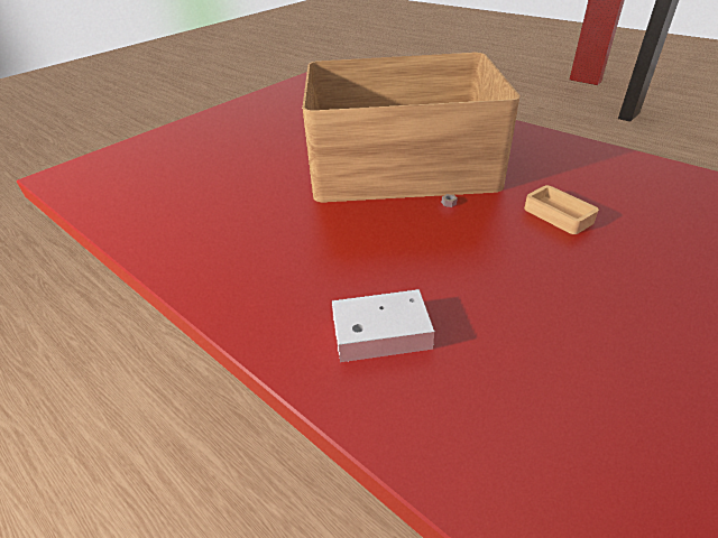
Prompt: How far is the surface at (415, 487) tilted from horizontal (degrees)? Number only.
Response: 0

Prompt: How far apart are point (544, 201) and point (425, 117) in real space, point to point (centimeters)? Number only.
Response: 17.9

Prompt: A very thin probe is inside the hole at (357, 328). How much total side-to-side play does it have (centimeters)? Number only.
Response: 1.0

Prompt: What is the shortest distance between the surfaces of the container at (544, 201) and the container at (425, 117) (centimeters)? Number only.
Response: 4.3

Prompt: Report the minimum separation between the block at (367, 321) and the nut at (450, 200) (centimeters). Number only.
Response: 18.0

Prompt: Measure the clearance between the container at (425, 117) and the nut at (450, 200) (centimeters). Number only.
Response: 1.1

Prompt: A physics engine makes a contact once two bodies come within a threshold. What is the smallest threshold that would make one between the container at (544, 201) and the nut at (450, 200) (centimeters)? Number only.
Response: 8.1

